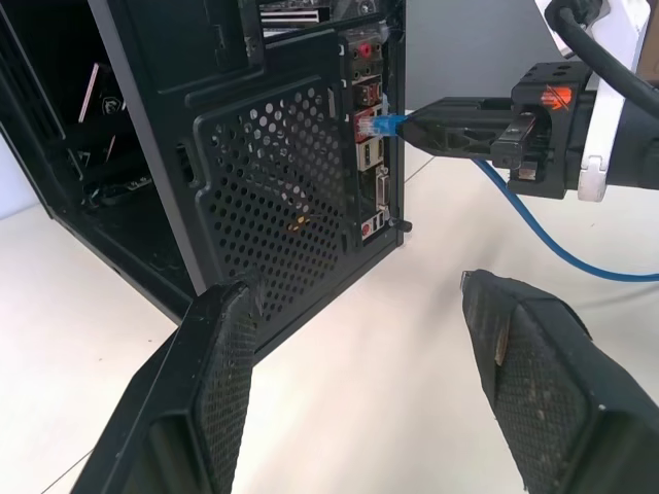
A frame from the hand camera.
**Question:** what is distance of the spot at pixel x=158, y=267 to the camera
In m, please.
**Answer:** 0.358

**Question:** What's the depth to the spot at pixel x=483, y=282? In m, please.
**Answer:** 0.091

**Question:** whats closer to the camera the spot at pixel x=199, y=93 or the spot at pixel x=535, y=414
**Answer:** spot at pixel x=535, y=414

**Question:** Please tell me the depth of the spot at pixel x=363, y=328 as seen from the camera. In m, please.
**Answer:** 0.290

**Question:** Roughly how far is the spot at pixel x=199, y=93 from the spot at pixel x=535, y=414 in the actual scene? In m, please.
**Answer:** 0.175

**Question:** Distance of the spot at pixel x=122, y=293 from the lens? In m, please.
**Answer:** 0.346

**Question:** How far is the spot at pixel x=521, y=429 from where the picture was taken? In m, please.
**Answer:** 0.072

**Question:** What's the distance between the spot at pixel x=521, y=429 and the spot at pixel x=363, y=328? In m, please.
**Answer:** 0.220

